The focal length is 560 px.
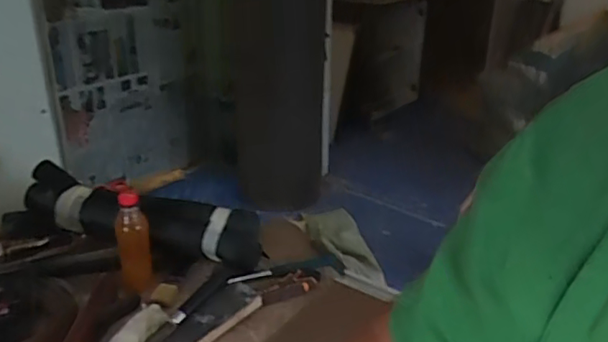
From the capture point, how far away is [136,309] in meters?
0.91

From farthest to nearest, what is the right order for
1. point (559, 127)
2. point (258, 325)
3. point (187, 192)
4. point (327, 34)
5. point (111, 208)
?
point (187, 192) → point (327, 34) → point (111, 208) → point (258, 325) → point (559, 127)

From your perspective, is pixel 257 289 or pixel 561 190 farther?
pixel 257 289

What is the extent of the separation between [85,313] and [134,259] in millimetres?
120

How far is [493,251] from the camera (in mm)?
265

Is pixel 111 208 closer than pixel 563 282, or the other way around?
pixel 563 282

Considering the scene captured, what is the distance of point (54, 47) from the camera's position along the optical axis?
2.35 meters

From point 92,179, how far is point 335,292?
2.10 metres

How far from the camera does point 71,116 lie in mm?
2436

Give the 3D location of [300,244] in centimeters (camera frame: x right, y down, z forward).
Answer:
(-0.9, 19.7, 151.0)

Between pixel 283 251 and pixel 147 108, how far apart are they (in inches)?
63.46

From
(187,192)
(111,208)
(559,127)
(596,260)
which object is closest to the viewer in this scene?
(596,260)

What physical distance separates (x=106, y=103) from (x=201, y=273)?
1.91 m

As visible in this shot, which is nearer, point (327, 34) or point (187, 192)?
point (327, 34)

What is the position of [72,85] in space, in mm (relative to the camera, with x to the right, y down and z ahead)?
(-1027, -382, 2505)

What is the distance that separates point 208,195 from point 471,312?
2.42 m

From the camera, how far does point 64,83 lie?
98.05 inches

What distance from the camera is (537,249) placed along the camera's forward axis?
0.776 ft

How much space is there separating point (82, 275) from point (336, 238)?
0.66 m

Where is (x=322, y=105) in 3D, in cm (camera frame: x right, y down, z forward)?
(8.1, -28.7, 248.8)

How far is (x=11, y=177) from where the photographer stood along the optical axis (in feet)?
3.65

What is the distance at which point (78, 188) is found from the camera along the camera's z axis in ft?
3.36

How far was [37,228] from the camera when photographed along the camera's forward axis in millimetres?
1040
